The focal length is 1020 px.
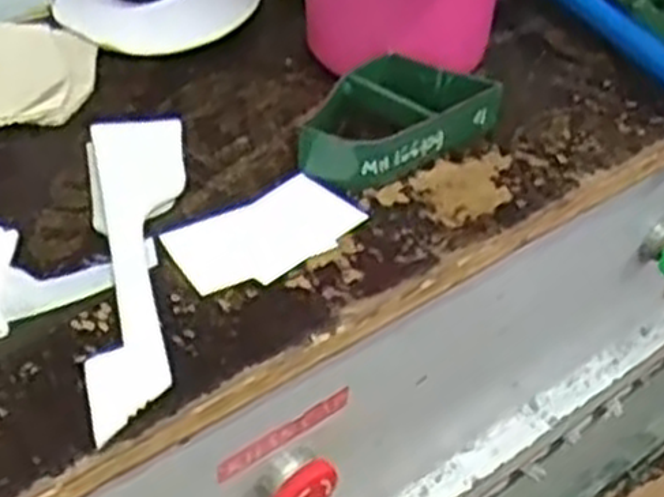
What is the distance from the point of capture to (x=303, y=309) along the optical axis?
0.482m

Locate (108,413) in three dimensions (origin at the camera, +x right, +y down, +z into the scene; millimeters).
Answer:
(-92, 68, 421)

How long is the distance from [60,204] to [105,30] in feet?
0.569

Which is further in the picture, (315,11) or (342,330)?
(315,11)

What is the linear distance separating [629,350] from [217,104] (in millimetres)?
386

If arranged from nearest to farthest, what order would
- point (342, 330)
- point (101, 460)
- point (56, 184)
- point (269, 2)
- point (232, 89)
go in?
1. point (101, 460)
2. point (342, 330)
3. point (56, 184)
4. point (232, 89)
5. point (269, 2)

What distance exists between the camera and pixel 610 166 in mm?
590

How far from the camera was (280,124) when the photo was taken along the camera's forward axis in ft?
1.958

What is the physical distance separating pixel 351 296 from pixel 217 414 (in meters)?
0.091

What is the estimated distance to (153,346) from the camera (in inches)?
17.48

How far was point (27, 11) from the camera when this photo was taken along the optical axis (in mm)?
673

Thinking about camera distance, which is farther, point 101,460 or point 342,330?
point 342,330

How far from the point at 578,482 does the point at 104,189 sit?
0.434m

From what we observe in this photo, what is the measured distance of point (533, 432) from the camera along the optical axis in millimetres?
718

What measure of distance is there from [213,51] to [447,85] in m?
0.157

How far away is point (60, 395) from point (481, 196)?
25.2 cm

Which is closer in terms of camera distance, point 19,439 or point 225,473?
point 19,439

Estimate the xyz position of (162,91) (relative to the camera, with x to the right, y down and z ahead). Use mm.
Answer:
(-102, -95, 617)

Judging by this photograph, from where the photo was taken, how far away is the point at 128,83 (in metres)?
0.622

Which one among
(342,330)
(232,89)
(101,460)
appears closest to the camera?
(101,460)

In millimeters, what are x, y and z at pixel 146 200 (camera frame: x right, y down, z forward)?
(-95, -24, 523)

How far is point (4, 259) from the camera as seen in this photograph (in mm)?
473

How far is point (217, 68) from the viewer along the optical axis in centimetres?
64.0
